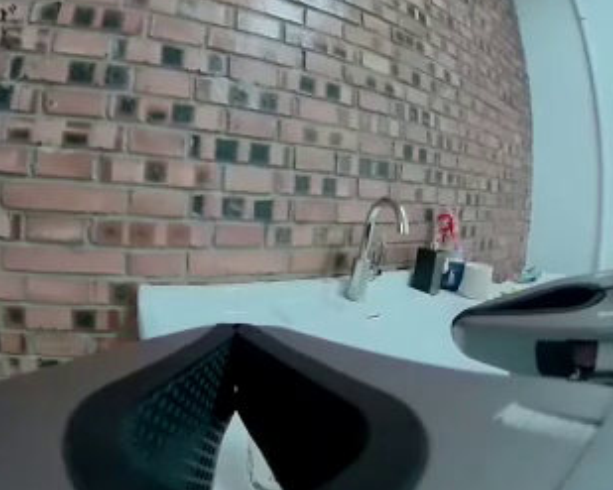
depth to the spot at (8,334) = 413 mm
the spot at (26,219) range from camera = 394 mm
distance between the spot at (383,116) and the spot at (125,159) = 690 mm
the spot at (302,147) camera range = 681 mm
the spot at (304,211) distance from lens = 718 mm
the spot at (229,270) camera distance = 643 mm
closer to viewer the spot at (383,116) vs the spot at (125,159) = the spot at (125,159)
